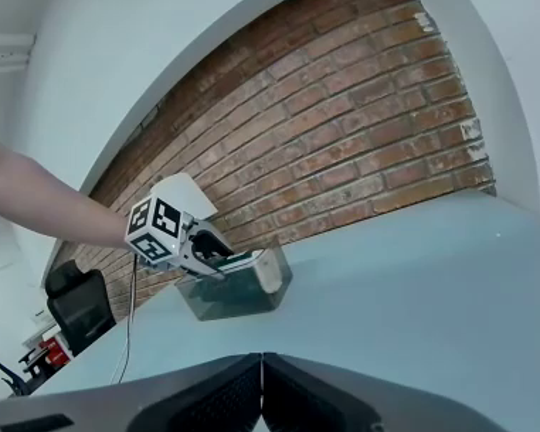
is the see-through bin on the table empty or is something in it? Something is in it
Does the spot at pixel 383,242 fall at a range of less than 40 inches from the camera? Yes.
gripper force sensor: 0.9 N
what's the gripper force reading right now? 0.9 N
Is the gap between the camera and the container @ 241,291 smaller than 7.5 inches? No.
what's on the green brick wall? The brick is reddish-brown, not green
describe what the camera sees A person's arm holds a gripper device with black and white square markers at a clear bin on a pale table, with a brick wall and a black chair behind.
